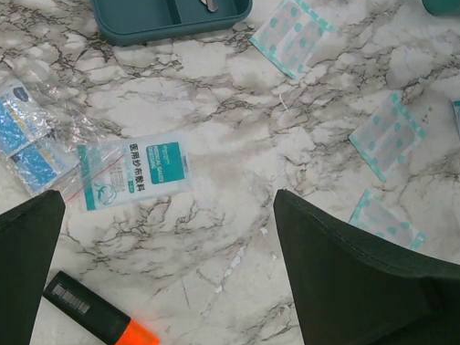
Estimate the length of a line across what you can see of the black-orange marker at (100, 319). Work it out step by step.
Actual size ≈ 2.7 cm
Endpoints: (91, 332), (111, 304)
Size in the image = √((111 - 91)² + (332 - 304)²) = 34 px
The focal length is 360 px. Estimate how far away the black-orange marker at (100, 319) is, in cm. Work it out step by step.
Depth = focal length · actual size / size in the image = 360 · 2.7 / 34 = 28.6 cm
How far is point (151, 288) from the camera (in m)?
0.321
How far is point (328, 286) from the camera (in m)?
0.096
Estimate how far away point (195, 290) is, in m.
0.330
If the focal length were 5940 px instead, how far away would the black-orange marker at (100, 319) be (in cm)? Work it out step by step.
Depth = focal length · actual size / size in the image = 5940 · 2.7 / 34 = 471.7 cm
